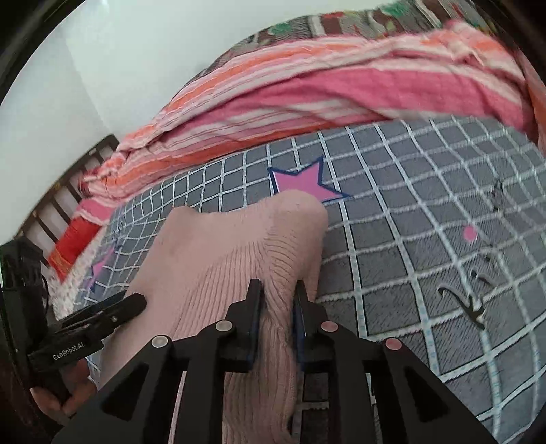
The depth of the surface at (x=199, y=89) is 36.4 cm.
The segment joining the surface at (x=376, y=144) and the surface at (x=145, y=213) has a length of 48.5 cm.
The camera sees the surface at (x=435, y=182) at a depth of 17.9 cm.
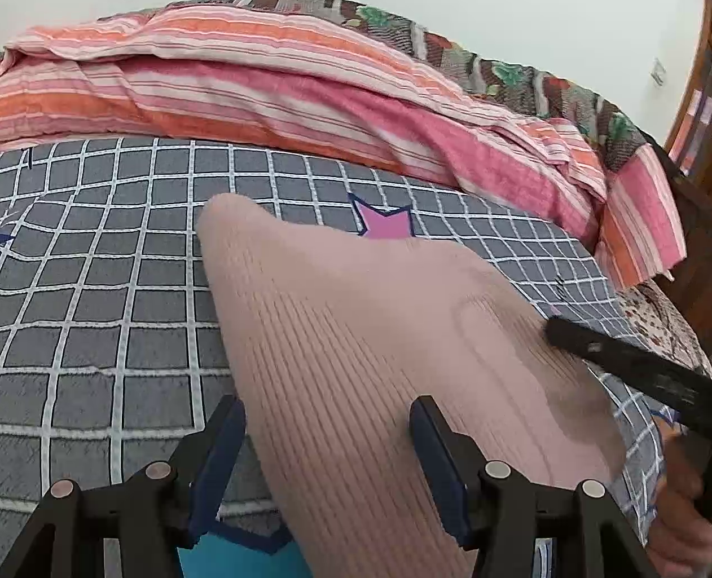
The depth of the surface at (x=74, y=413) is 12.2 cm.
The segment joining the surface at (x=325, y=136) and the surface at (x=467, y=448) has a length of 42.2 cm.
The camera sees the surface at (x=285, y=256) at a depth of 20.0 cm.
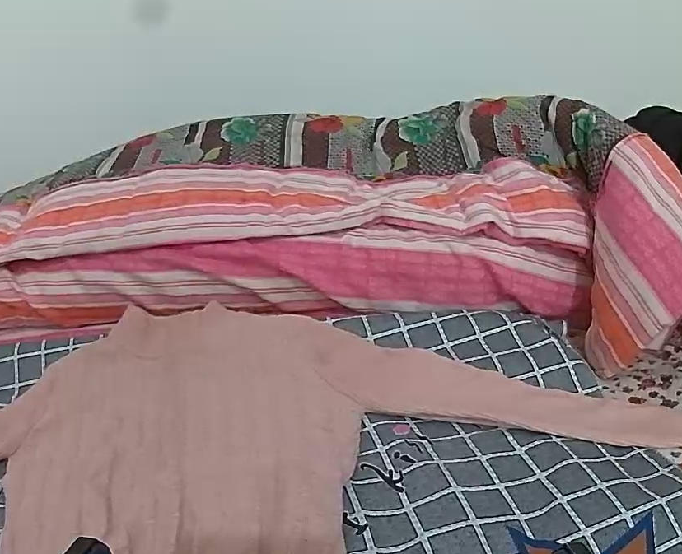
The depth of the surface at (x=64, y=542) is 31.5 cm.
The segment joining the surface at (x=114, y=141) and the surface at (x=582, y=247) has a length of 82.7 cm.
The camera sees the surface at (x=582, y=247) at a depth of 64.1 cm.
